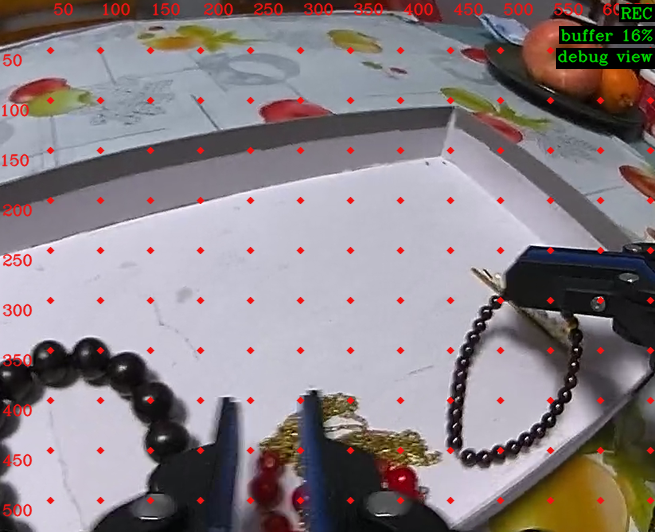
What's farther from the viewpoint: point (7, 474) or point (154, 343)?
point (154, 343)

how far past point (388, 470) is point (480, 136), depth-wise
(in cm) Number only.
13.7

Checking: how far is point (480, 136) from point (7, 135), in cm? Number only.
31.2

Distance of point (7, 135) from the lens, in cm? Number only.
27.7

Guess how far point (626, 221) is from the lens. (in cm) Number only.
31.0

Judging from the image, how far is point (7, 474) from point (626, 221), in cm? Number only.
38.5

